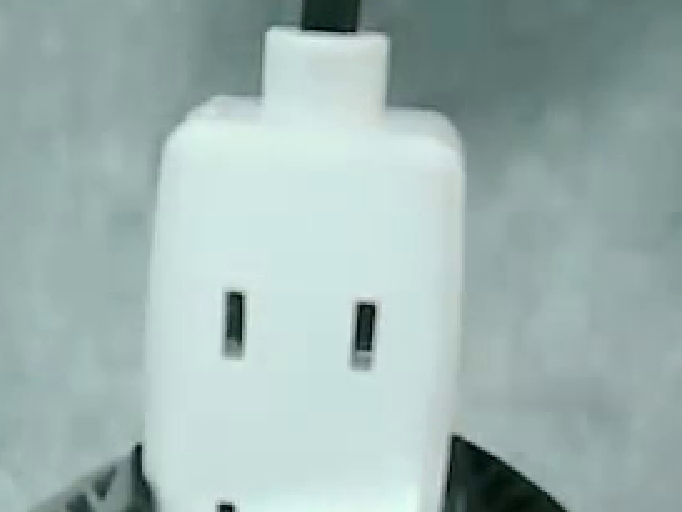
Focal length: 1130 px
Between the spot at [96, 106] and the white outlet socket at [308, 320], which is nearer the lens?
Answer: The white outlet socket at [308, 320].
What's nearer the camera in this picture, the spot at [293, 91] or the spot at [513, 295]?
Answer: The spot at [293, 91].
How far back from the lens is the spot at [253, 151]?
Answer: 10.7 cm.
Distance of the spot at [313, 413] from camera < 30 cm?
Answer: Yes.
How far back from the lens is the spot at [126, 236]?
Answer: 17.8 cm.
